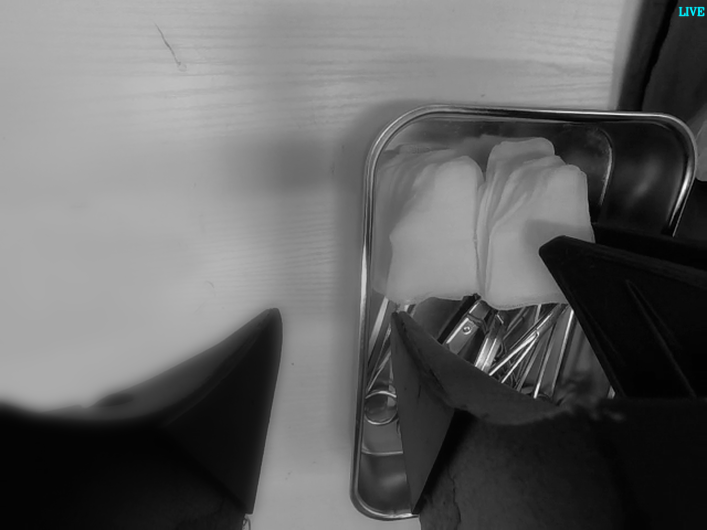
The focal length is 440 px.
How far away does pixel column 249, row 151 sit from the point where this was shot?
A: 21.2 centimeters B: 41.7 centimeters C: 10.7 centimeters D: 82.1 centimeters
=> A
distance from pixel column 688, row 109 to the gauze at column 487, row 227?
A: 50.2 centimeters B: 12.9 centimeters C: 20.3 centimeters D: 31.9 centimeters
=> B
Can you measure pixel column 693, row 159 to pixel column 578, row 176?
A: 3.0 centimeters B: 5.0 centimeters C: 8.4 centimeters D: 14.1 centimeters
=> B
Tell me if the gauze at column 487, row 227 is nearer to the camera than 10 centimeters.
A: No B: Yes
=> A
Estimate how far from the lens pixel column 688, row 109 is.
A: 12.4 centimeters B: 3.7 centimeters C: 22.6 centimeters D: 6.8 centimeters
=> C
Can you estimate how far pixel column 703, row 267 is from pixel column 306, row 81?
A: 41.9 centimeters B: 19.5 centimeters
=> B
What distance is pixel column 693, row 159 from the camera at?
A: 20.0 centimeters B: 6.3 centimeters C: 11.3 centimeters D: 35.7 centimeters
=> A
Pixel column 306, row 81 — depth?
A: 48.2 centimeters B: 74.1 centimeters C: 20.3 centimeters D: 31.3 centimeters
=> C
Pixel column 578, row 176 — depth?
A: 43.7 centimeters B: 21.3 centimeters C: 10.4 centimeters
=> B
